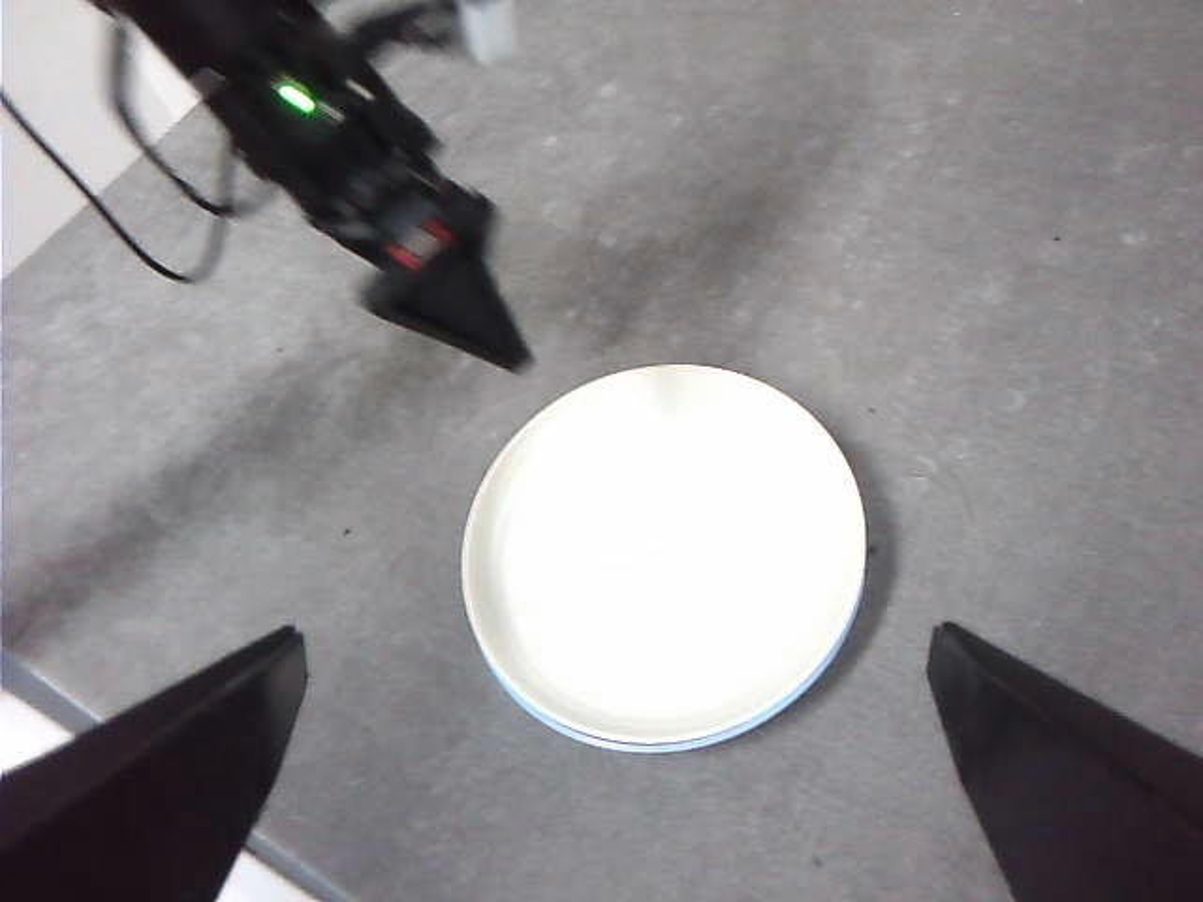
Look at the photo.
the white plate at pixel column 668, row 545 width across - 205 mm.
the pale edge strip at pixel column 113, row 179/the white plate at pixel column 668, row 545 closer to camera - The white plate.
